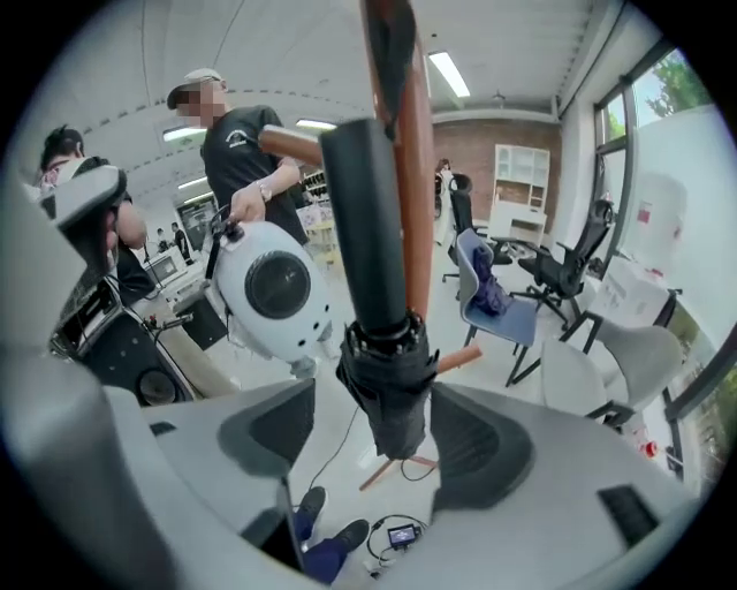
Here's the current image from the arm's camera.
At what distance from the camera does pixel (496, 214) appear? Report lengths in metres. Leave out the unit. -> 2.88
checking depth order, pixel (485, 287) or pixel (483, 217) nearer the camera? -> pixel (485, 287)
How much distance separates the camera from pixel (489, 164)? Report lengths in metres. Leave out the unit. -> 2.69
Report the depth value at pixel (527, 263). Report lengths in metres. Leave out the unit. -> 1.31
